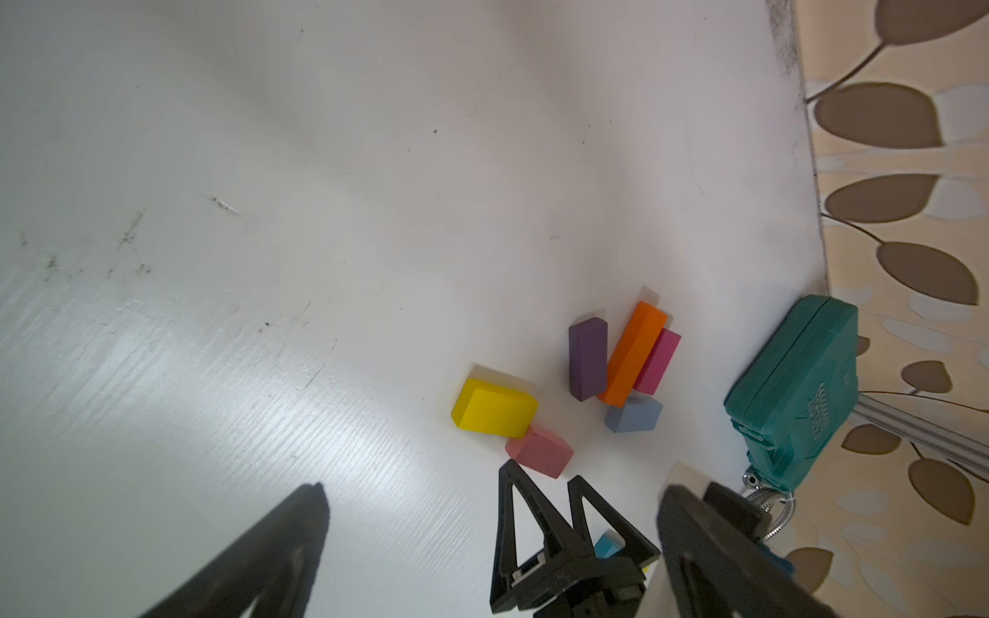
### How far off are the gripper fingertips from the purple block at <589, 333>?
It's 0.189 m.

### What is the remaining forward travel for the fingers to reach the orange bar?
Roughly 0.191 m ahead of the tips.

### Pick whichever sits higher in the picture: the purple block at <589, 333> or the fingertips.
The purple block at <589, 333> is higher in the picture.

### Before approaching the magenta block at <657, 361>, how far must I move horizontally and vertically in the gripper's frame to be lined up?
In the tool frame, pointing the fingers straight at the magenta block at <657, 361> calls for a shift of 0.150 m to the right and 0.096 m down.

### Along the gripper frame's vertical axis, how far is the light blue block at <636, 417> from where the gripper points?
The up/down move of the end effector in its own frame that lines it up with the light blue block at <636, 417> is 0.149 m down.

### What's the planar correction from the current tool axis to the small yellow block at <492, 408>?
Go 0.001 m to the left and 0.080 m down.

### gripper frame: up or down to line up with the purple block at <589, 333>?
For pointing at the purple block at <589, 333>, the required vertical shift in the gripper's own frame is down.

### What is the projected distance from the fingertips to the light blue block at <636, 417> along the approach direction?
0.188 m.

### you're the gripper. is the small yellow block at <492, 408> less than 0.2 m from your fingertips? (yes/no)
yes

